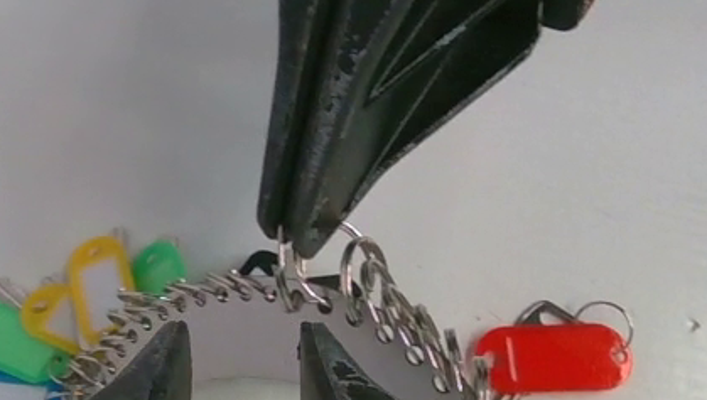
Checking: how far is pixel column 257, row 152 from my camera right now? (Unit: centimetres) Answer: 28.6 centimetres.
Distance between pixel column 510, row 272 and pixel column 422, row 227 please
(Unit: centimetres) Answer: 3.4 centimetres.
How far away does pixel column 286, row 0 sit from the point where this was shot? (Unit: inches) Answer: 6.0 inches.
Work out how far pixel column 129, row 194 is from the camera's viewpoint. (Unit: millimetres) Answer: 275 millimetres.
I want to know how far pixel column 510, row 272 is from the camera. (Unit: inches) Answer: 10.3 inches.
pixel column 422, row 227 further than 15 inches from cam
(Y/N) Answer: N.
